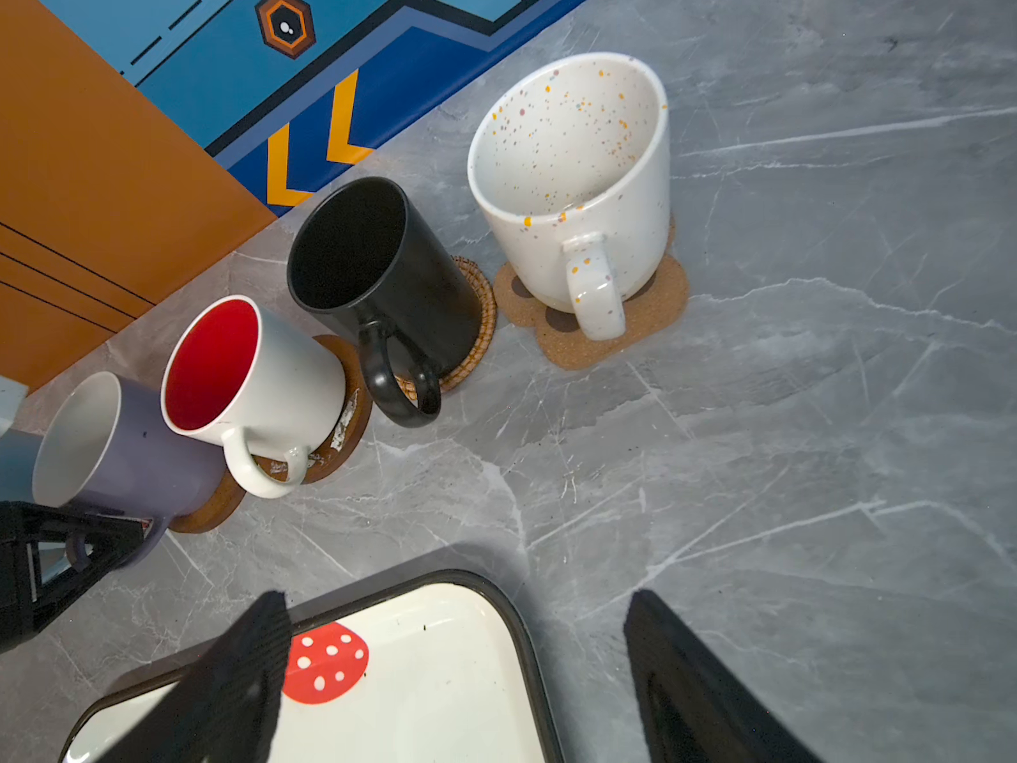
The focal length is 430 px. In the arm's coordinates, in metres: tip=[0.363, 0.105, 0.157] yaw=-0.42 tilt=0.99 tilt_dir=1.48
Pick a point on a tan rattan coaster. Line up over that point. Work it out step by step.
Tan rattan coaster: pixel (487, 307)
Spot straight below the gripper: (588, 595)
Offset right in the picture ≈ -0.046 m
Offset up in the picture ≈ 0.167 m
Picture right, in the arm's axes = (cos(yaw), sin(yaw)) = (cos(-0.42), sin(-0.42)) = (0.913, -0.408)
Picture up, in the arm's axes = (-sin(yaw), cos(yaw)) = (0.408, 0.913)
Move = offset right × picture right + offset up × picture up = -0.046 × (0.913, -0.408) + 0.167 × (0.408, 0.913) = (0.026, 0.171) m
New position = tip + move = (0.363, 0.105) + (0.026, 0.171) = (0.389, 0.276) m
Length of the move = √(0.026² + 0.171²) = 0.173 m
Lined up before the move (within 0.02 m)? 0.173 ≥ 0.02, so no
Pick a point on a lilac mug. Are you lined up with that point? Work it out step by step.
Lilac mug: pixel (143, 454)
Spot straight below the gripper: (588, 595)
Offset right in the picture ≈ -0.262 m
Offset up in the picture ≈ 0.079 m
Picture right, in the arm's axes = (cos(yaw), sin(yaw)) = (cos(-0.42), sin(-0.42)) = (0.913, -0.408)
Picture up, in the arm's axes = (-sin(yaw), cos(yaw)) = (0.408, 0.913)
Move = offset right × picture right + offset up × picture up = -0.262 × (0.913, -0.408) + 0.079 × (0.408, 0.913) = (-0.207, 0.179) m
New position = tip + move = (0.363, 0.105) + (-0.207, 0.179) = (0.156, 0.284) m
Length of the move = √((-0.207)² + 0.179²) = 0.274 m
Lined up (within 0.02 m)? 0.274 ≥ 0.02, so no
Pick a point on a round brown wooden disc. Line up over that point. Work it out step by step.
Round brown wooden disc: pixel (213, 511)
Spot straight below the gripper: (588, 595)
Offset right in the picture ≈ -0.273 m
Offset up in the picture ≈ 0.054 m
Picture right, in the arm's axes = (cos(yaw), sin(yaw)) = (cos(-0.42), sin(-0.42)) = (0.913, -0.408)
Picture up, in the arm's axes = (-sin(yaw), cos(yaw)) = (0.408, 0.913)
Move = offset right × picture right + offset up × picture up = -0.273 × (0.913, -0.408) + 0.054 × (0.408, 0.913) = (-0.227, 0.161) m
New position = tip + move = (0.363, 0.105) + (-0.227, 0.161) = (0.136, 0.266) m
Length of the move = √((-0.227)² + 0.161²) = 0.278 m
Lined up before the move (within 0.02 m)? 0.278 ≥ 0.02, so no
